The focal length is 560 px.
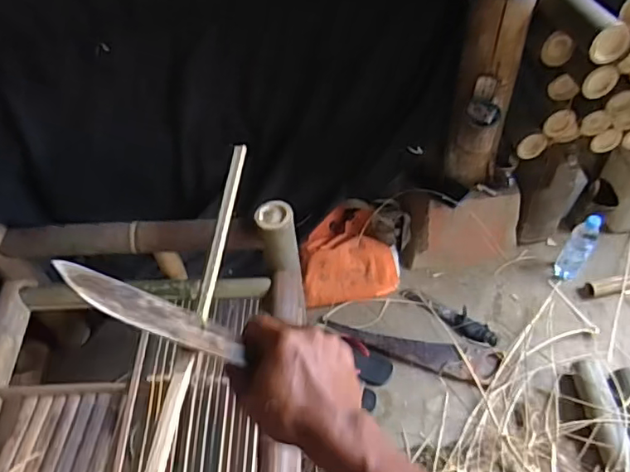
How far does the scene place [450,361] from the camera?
1.365m

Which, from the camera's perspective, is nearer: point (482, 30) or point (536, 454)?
point (482, 30)

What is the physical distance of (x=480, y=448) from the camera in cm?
124.7

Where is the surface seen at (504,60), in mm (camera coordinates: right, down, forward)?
(381, -347, 1157)

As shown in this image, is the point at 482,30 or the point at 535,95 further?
the point at 535,95

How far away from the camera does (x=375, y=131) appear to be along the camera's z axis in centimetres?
147.1

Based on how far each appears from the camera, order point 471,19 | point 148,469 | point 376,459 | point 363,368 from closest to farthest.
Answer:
1. point 376,459
2. point 148,469
3. point 471,19
4. point 363,368

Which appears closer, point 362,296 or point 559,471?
point 559,471

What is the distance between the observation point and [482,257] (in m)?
1.477

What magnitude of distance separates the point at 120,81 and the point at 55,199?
13.30 inches

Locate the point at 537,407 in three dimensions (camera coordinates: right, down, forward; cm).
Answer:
(52.7, 40.9, 128.1)

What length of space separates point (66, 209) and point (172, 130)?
0.338 meters

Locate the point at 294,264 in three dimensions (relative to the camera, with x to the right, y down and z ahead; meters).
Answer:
(-0.042, 0.065, 1.195)

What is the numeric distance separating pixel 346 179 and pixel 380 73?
0.924ft

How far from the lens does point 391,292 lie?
1453 mm

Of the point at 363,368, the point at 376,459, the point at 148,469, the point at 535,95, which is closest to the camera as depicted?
the point at 376,459

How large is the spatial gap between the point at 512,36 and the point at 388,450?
3.150ft

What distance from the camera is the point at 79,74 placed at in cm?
140.2

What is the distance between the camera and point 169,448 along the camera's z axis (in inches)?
39.54

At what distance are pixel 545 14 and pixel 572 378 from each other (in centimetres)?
80.2

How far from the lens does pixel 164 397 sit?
1.065m

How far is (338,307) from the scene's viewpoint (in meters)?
1.443

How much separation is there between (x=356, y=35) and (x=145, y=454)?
3.389 feet
